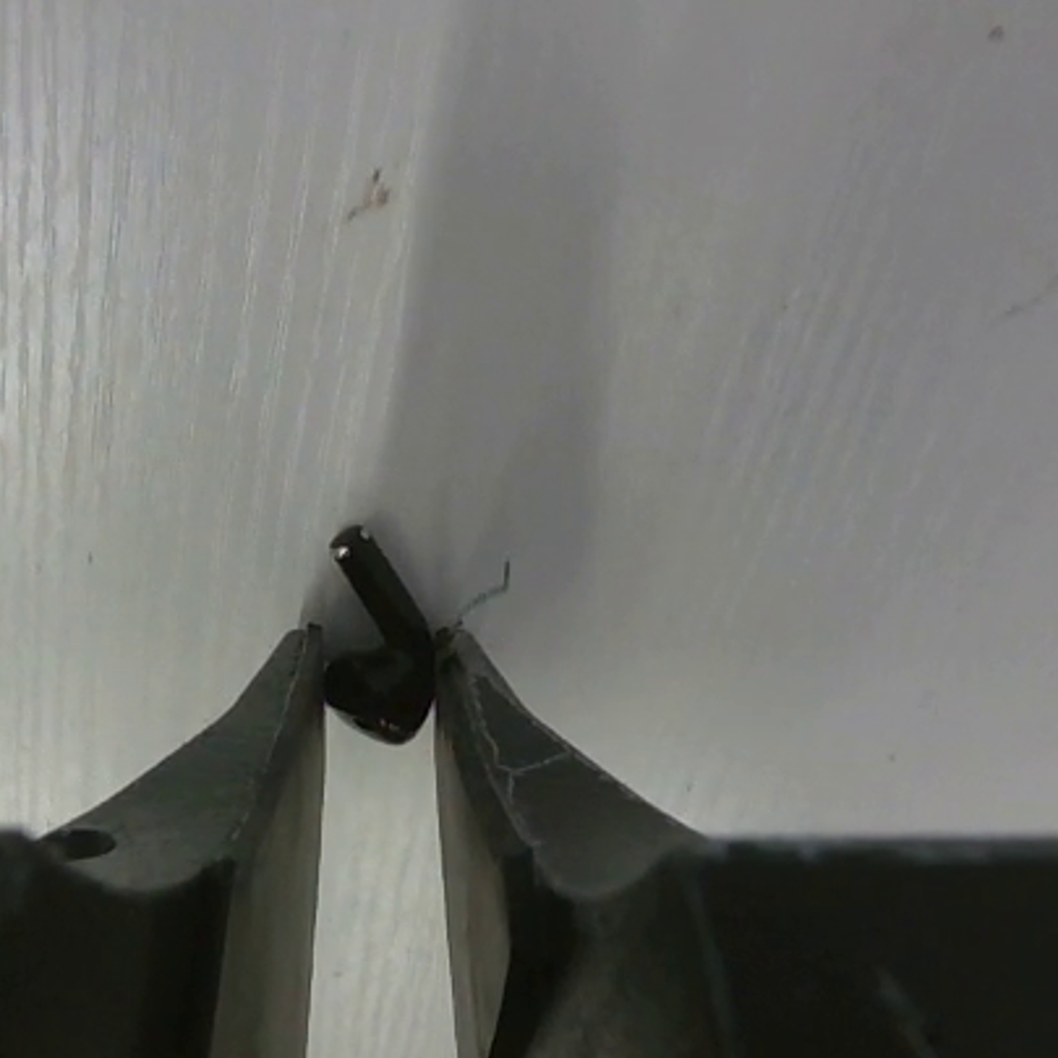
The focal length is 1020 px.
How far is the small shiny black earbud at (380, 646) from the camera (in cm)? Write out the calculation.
True size ≈ 2.7 cm
Edges: (377, 737), (385, 554)
Size in the image = √((385 − 377)² + (737 − 554)²) = 183 px
Distance = focal length × true size / size in the image = 1020 × 2.7 / 183 = 15.0 cm
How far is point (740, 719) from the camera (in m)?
0.158
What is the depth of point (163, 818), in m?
0.080
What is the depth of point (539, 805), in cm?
8.3
